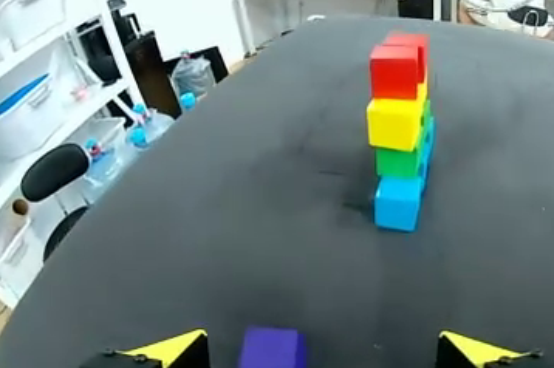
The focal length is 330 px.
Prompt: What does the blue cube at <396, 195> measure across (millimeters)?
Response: It's about 33 millimeters across.

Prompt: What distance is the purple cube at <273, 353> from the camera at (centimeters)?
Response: The depth is 15.9 centimeters.

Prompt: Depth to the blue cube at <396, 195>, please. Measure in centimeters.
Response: Roughly 22.5 centimeters from the viewpoint.

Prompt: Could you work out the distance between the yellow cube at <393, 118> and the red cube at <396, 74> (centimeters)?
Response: Around 3.0 centimeters, point to point.

